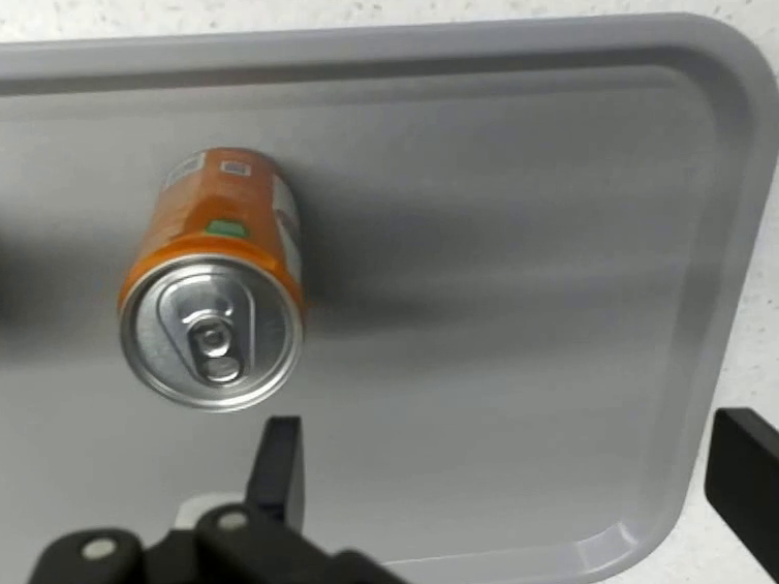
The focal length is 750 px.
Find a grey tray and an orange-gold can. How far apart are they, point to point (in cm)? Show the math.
Grey tray: pixel (529, 160), depth ≈ 31.5 cm
Orange-gold can: pixel (213, 286), depth ≈ 21.6 cm
Gap in the image plane ≈ 12.8 cm
Depth gap = 31.5 − 21.6 = 9.9 cm
Total distance = √(gap in the image plane² + depth gap²) = √(12.8² + 9.9²) = 16.2 cm
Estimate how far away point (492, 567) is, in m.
0.436
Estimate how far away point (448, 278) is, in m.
0.339
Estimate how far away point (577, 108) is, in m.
0.305
